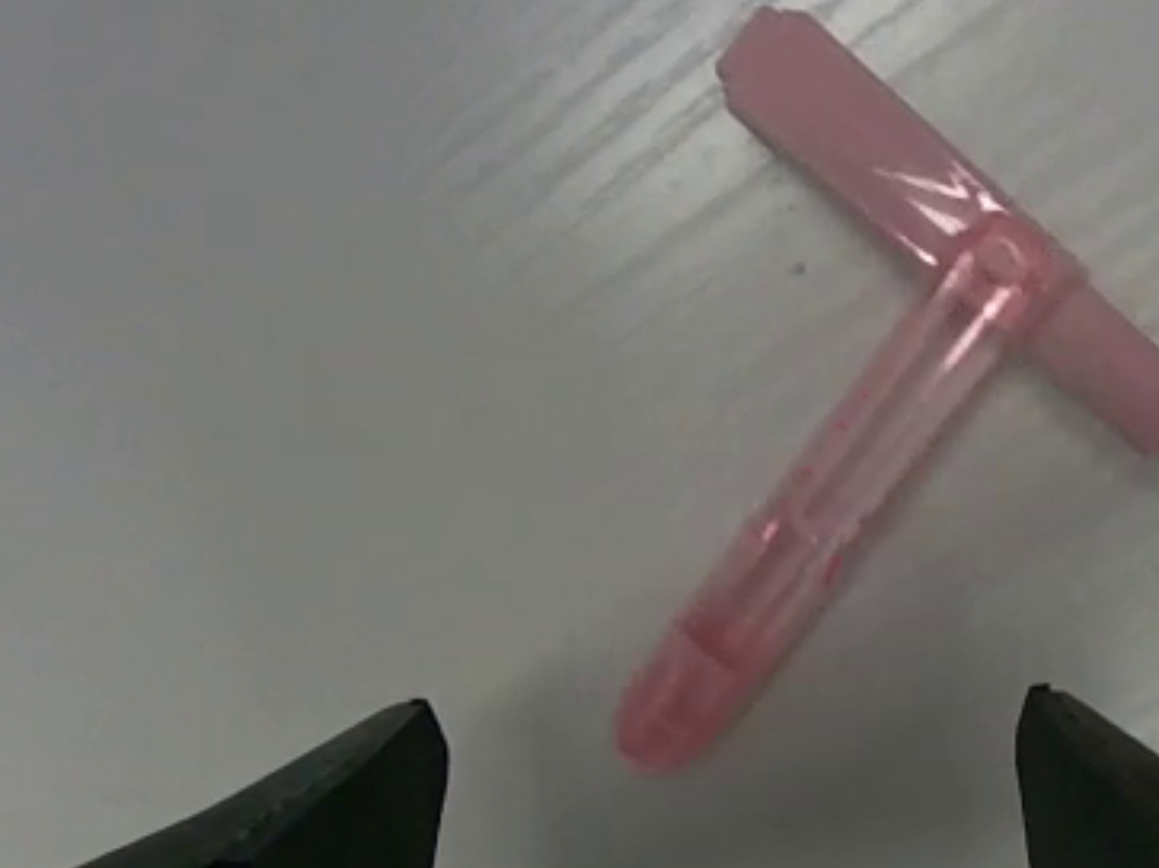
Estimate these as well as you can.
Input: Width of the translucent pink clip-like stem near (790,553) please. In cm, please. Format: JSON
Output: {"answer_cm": 1.3}
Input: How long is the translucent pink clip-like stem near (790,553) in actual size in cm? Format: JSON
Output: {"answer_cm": 9.0}
